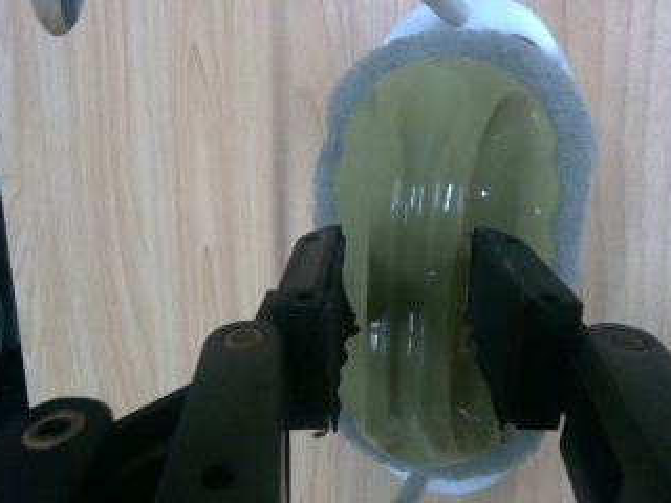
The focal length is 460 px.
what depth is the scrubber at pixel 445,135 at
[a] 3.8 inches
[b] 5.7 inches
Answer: [a]
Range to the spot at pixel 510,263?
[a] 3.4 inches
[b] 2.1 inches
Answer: [a]
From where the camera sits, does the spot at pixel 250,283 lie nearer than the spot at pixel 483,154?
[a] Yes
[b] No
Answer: [b]
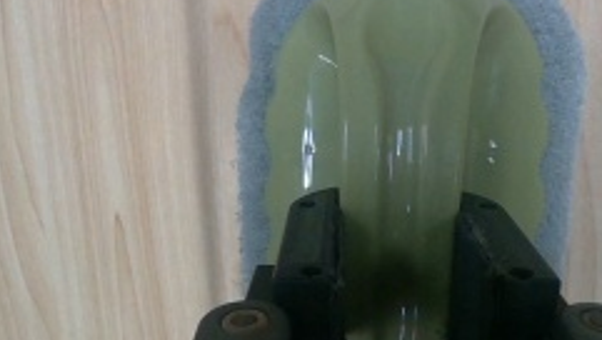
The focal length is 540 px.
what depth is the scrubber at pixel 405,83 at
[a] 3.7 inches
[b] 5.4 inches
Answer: [a]
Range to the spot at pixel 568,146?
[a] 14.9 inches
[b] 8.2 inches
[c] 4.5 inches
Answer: [c]
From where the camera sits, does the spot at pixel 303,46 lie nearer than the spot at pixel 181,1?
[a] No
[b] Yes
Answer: [b]
